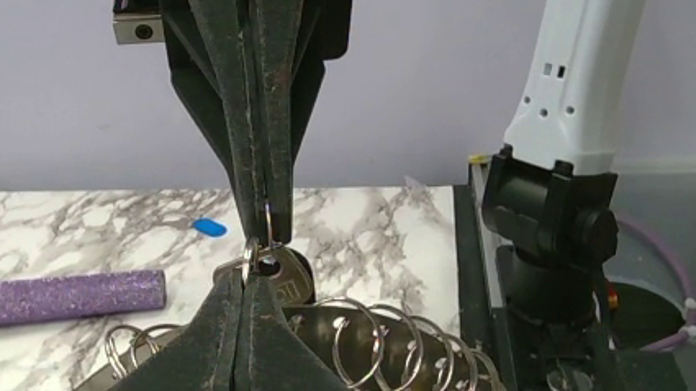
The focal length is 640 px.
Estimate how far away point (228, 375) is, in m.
0.090
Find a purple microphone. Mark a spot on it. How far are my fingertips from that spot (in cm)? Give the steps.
Where the fingertips would meet: at (245, 293), depth ≈ 14.9 cm
Purple microphone: at (56, 296), depth ≈ 60.3 cm
Forward = object depth - fingertip depth = 60.3 - 14.9 = 45.4 cm
Right of the fingertips ≈ -19.8 cm
Down from the fingertips ≈ 6.1 cm
Straight-line distance = √(forward² + right² + down²) = √(45.4² + (-19.8)² + 6.1²) = 49.9 cm
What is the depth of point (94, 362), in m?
0.562
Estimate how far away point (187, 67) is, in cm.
20.7
